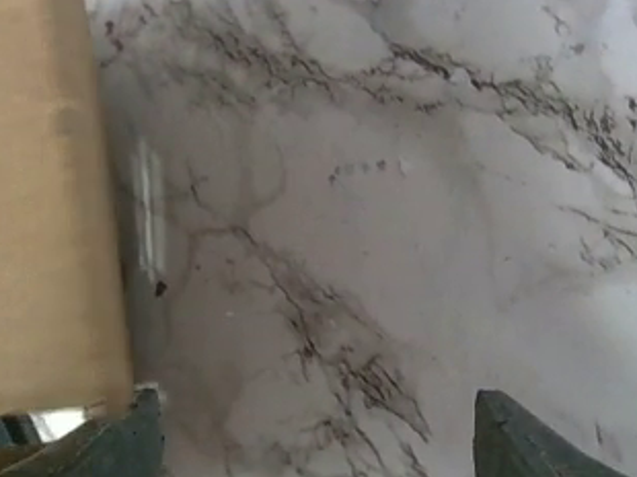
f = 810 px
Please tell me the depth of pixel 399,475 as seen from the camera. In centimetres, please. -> It's roughly 29.4 centimetres from the lens.
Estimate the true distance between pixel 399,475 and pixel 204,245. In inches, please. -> Approximately 5.8 inches.
